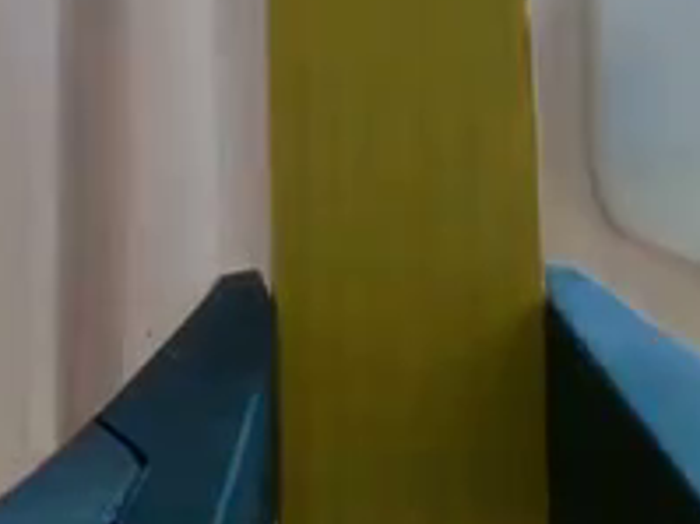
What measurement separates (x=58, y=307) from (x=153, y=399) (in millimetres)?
154

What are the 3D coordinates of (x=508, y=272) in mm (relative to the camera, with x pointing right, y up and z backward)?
(12, -1, -93)

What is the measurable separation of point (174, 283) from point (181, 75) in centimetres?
4.9

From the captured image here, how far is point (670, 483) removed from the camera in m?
0.071

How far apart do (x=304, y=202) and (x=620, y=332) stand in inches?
1.08

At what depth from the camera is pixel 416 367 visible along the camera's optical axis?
9.2cm

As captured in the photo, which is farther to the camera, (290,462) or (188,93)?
(188,93)

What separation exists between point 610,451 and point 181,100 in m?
0.196

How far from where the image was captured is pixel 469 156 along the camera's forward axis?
3.63 inches

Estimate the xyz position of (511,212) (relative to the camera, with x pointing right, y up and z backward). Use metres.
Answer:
(0.013, 0.004, -0.093)

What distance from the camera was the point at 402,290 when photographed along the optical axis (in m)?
0.092

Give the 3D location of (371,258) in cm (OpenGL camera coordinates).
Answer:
(0.2, 0.0, -9.1)

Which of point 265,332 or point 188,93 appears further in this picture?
point 188,93

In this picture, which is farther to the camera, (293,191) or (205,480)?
(293,191)

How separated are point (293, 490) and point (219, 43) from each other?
0.648 feet

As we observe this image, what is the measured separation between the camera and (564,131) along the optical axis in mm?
379

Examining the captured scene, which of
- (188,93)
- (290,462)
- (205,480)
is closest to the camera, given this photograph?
(205,480)

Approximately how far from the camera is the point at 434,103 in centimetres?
9.2

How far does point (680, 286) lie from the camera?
412 millimetres

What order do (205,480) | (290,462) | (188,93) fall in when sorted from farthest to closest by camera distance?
1. (188,93)
2. (290,462)
3. (205,480)

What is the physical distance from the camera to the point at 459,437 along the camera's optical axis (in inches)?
3.63

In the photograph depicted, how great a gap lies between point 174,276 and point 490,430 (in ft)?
0.540

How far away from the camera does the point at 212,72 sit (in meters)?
0.269
